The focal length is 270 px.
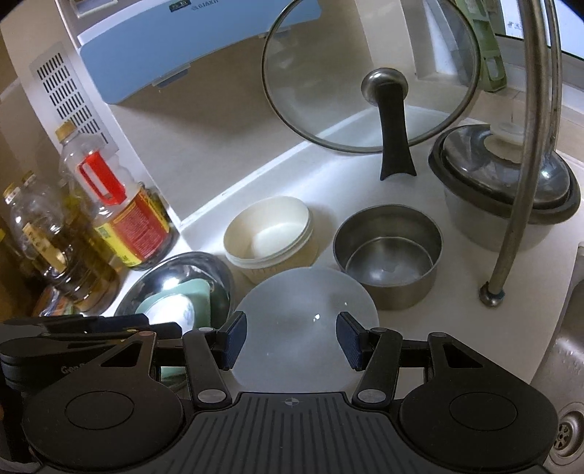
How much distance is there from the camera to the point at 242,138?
0.39 metres

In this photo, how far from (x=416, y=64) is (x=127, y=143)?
0.51 meters

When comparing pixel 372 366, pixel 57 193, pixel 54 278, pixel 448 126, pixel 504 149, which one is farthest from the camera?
pixel 57 193

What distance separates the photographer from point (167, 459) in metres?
0.03

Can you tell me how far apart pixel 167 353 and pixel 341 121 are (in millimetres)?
510

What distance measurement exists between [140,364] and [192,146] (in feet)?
1.16

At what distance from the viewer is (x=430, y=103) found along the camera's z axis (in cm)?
41.1

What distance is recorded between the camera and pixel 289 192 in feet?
1.50

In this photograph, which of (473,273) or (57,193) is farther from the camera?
(57,193)

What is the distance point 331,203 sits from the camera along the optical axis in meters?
0.41

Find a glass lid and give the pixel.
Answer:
[369, 77]

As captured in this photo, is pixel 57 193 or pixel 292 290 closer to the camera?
pixel 292 290

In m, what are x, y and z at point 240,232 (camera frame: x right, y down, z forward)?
(-0.064, -0.021, 0.372)

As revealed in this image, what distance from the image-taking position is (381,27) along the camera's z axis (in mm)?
366

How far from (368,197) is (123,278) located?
1.541 ft

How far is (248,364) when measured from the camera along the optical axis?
0.21 metres

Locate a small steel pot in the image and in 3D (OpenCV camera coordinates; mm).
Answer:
[387,252], at (120, 5, 309)

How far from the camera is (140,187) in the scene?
1.353 ft

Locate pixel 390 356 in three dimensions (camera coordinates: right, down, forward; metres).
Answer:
(0.031, 0.032, 0.072)

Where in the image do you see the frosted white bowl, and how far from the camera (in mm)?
(307, 325), 244 mm
